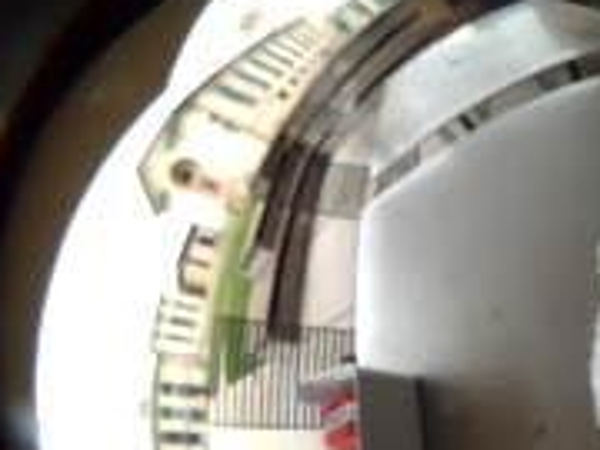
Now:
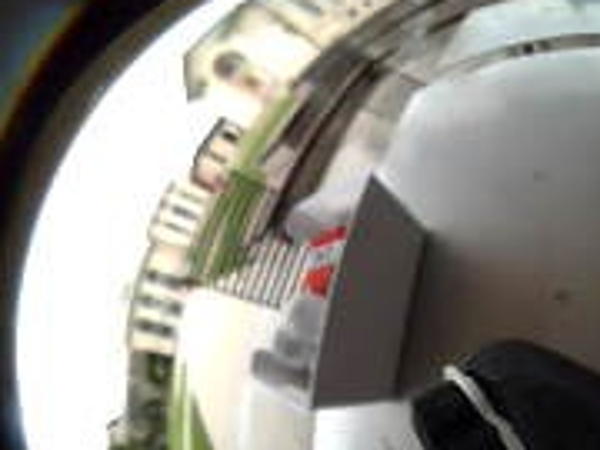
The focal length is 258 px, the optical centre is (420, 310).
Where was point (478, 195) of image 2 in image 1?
[449, 331]
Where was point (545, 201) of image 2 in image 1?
[507, 333]
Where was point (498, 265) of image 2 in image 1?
[481, 400]
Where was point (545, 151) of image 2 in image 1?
[497, 274]
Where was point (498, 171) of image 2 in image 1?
[460, 304]
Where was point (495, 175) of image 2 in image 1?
[458, 308]
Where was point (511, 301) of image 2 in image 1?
[499, 432]
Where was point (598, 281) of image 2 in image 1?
[566, 405]
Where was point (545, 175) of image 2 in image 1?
[502, 303]
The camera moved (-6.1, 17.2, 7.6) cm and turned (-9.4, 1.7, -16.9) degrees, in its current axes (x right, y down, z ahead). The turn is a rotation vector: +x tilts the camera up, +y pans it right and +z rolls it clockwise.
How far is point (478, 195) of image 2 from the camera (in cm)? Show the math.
Same point in image 1: (449, 331)
Lens distortion: too large to triangulate
Depth by eye ~ 41.6 cm
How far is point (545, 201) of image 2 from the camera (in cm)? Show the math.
Same point in image 1: (507, 333)
Lens distortion: too large to triangulate
Depth by eye ~ 34.4 cm
